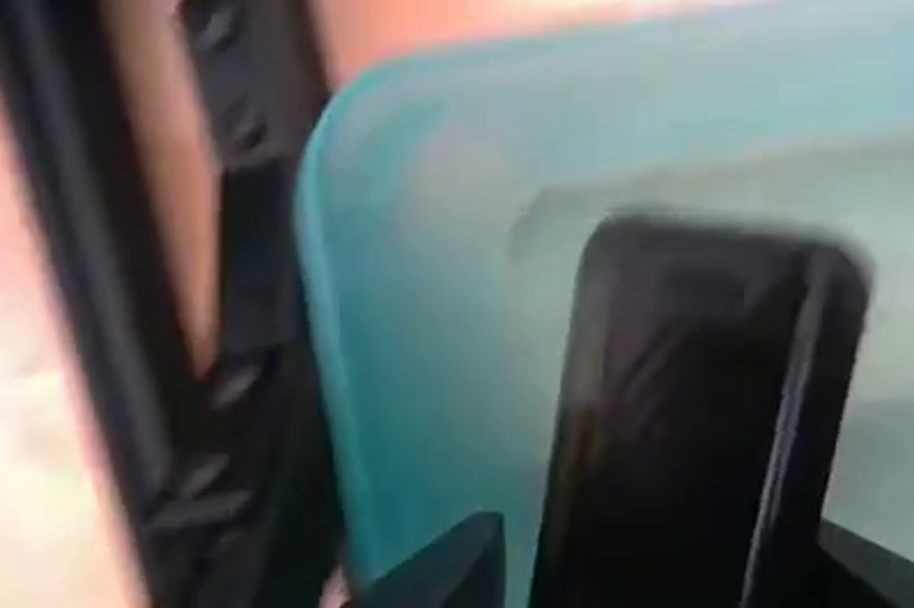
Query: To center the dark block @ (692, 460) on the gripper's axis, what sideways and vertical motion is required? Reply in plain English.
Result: Go 0.4 centimetres to the right and 2.2 centimetres up.
